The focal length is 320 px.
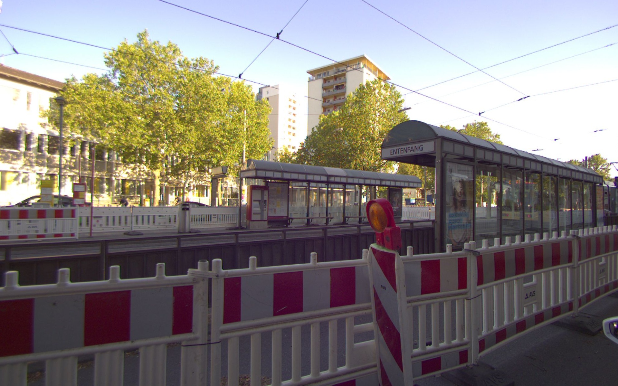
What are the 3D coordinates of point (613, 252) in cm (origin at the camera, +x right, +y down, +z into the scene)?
(472, 88, 488)

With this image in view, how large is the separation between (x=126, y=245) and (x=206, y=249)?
264 cm

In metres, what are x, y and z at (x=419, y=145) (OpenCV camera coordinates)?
(2.39, -0.99, 6.86)

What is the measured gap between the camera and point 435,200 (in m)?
6.59

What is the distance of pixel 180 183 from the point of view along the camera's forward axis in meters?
41.8

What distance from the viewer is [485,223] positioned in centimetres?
1360

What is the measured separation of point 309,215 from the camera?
656 inches

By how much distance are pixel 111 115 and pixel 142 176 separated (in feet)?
52.6

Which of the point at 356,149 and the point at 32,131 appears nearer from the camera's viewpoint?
the point at 32,131

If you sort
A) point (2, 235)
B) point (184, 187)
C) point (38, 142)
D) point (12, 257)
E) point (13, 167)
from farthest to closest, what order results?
point (184, 187) > point (38, 142) > point (13, 167) > point (2, 235) > point (12, 257)

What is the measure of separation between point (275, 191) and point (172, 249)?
7249 millimetres

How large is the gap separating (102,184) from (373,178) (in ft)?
109

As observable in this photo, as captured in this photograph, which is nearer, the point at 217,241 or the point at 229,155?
the point at 217,241

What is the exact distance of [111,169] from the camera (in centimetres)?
3735

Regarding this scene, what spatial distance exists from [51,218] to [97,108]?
66.5 ft

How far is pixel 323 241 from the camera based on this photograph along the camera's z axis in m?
4.77

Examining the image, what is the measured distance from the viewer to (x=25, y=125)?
30.5 metres

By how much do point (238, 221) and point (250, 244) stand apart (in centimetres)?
489

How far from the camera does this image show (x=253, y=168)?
1349cm

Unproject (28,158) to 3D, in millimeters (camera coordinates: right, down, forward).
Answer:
(-27037, -3166, 30761)

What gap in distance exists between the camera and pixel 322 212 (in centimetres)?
1806

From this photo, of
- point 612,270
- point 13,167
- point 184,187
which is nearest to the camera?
point 612,270
